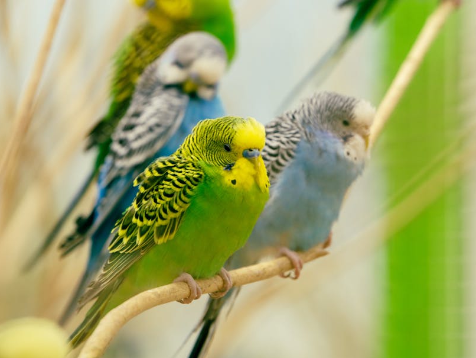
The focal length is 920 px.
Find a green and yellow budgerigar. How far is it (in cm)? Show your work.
Pixel: (184, 216)
Edges: (72, 344), (262, 125)
Size in the image = sqrt((262 - 72)^2 + (344 - 125)^2) = 290 px
Actual size ≈ 13.1 cm
Distance = focal length * actual size / size in the image = 920 * 13.1 / 290 = 41.6 cm
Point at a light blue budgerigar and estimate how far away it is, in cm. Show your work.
Pixel: (150, 136)
Edges: (60, 321), (209, 34)
Size in the image = sqrt((209 - 60)^2 + (321 - 34)^2) = 323 px
Actual size ≈ 17.2 cm
Distance = focal length * actual size / size in the image = 920 * 17.2 / 323 = 49.0 cm
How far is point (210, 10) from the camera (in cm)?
51.6
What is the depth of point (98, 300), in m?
0.432
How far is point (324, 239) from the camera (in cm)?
48.6
